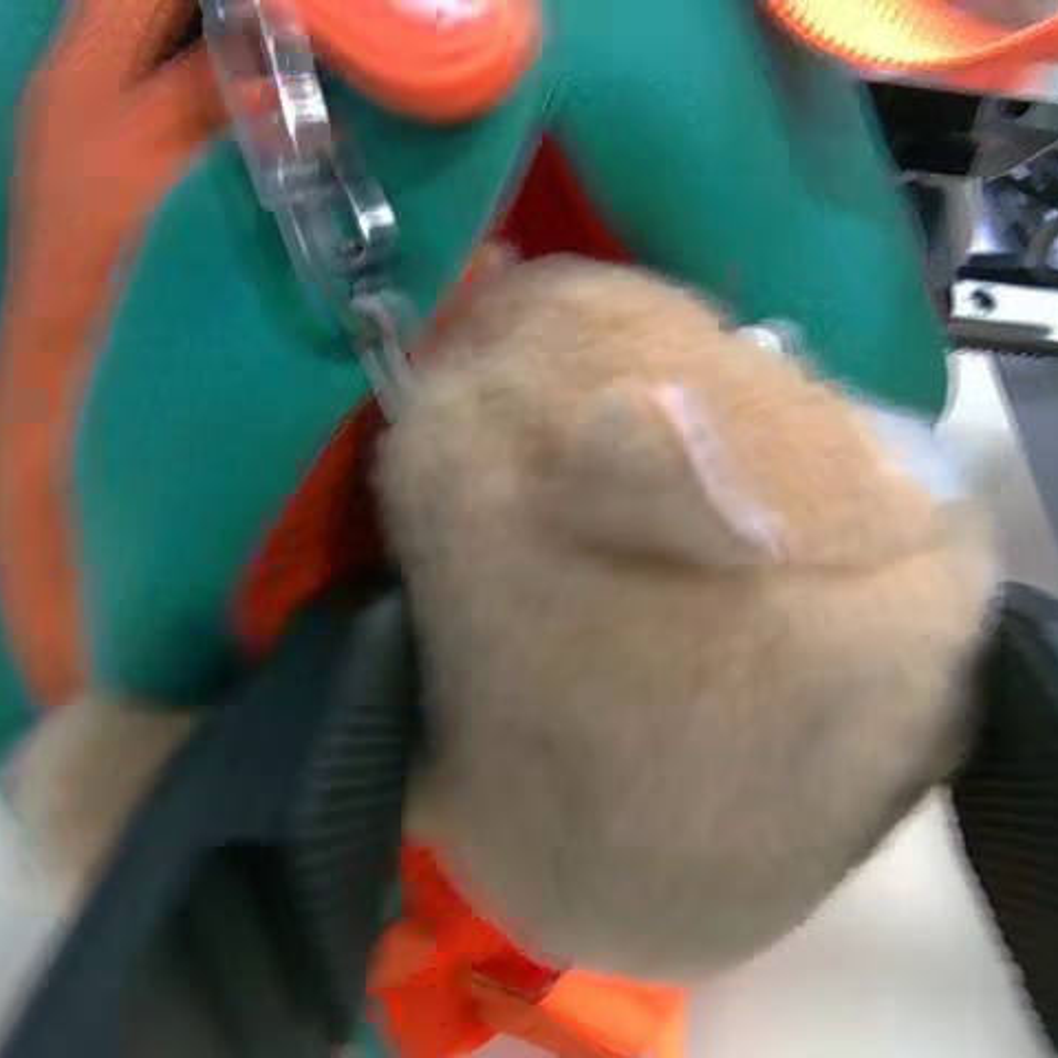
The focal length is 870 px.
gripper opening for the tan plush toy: 56 mm
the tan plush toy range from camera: 69 mm
